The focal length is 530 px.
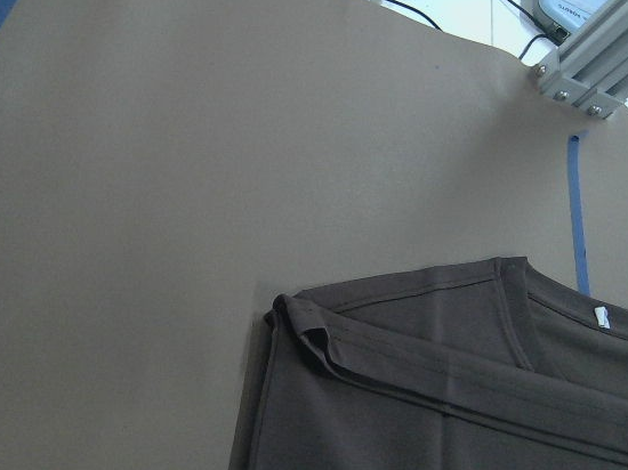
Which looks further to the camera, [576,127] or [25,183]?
[576,127]

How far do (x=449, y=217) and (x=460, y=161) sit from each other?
0.162 feet

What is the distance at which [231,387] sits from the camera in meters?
0.256

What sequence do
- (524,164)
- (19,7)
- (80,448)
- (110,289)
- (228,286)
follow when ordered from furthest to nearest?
(524,164) → (19,7) → (228,286) → (110,289) → (80,448)

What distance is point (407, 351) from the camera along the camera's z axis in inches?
11.70

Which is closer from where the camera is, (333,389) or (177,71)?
(333,389)

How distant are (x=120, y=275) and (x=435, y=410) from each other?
0.180 metres

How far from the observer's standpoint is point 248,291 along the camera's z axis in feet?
0.918

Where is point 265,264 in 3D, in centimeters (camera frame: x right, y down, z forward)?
(-2.7, 1.6, 29.0)

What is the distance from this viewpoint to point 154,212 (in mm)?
280

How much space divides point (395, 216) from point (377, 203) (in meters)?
0.014

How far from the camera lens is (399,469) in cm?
26.7

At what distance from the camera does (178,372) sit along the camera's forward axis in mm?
250

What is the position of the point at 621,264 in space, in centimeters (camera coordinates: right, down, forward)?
(22.2, 2.1, 38.9)

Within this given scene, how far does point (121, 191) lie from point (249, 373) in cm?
11.7

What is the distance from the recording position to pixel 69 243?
0.257m

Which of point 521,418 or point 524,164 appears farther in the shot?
point 524,164

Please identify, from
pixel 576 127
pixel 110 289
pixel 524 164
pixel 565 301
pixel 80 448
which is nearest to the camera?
pixel 80 448

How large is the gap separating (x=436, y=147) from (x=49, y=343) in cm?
27.0

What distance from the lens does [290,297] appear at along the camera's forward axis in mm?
282

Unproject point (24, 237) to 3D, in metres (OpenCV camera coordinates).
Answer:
(-0.139, 0.001, 0.251)

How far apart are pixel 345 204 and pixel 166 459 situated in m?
0.173

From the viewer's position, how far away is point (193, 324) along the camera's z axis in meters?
0.262
